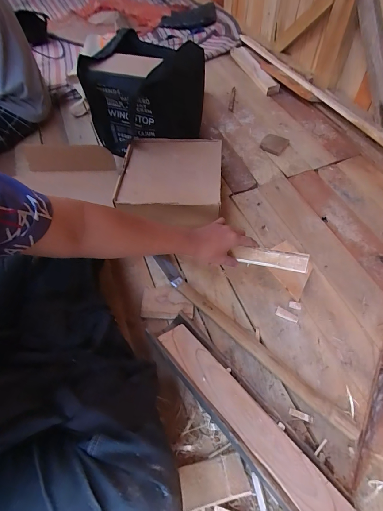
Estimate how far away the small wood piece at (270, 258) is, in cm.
59.5
